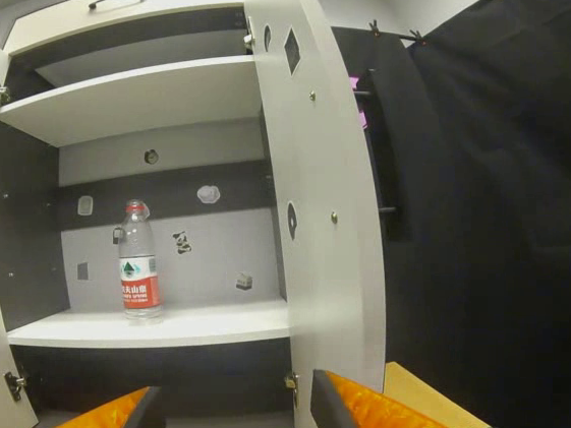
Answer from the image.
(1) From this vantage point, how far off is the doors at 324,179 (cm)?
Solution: approx. 25.7 cm
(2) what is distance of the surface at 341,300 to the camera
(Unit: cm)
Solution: approx. 23.7 cm
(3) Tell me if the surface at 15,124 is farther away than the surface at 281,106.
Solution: yes
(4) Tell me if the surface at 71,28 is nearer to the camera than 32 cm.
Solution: no
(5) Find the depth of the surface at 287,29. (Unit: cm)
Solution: approx. 27.8 cm
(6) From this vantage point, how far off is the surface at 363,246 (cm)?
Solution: approx. 20.0 cm
